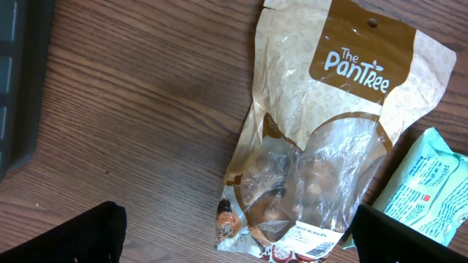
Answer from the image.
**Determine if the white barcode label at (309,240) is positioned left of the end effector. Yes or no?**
no

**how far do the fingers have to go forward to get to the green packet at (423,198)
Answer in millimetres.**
The green packet at (423,198) is 76mm ahead.

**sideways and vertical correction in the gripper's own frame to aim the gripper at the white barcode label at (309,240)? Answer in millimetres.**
It's 60mm to the right and 87mm down in the gripper's frame.

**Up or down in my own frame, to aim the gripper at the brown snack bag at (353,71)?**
To aim directly at the brown snack bag at (353,71), the end effector must shift, in its own frame, up.

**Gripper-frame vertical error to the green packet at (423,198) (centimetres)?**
The up/down move of the end effector in its own frame that lines it up with the green packet at (423,198) is 5.9cm down.

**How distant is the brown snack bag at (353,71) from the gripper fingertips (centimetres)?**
It's 12.7cm.

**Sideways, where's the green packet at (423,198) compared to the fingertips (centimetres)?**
Something like 15.2cm to the right.

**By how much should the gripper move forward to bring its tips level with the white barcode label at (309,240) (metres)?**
Close to 0.060m.

